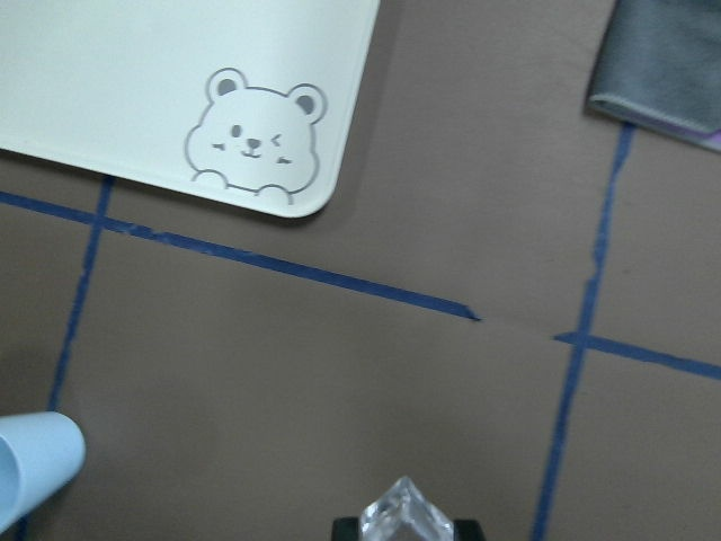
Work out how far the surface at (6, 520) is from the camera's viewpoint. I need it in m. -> 0.345 meters.
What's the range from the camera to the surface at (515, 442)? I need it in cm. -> 38.8 centimeters.
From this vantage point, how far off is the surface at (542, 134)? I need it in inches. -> 15.7 inches.
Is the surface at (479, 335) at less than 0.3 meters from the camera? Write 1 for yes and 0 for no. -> 0
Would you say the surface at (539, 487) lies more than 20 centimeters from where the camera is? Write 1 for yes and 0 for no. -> 1
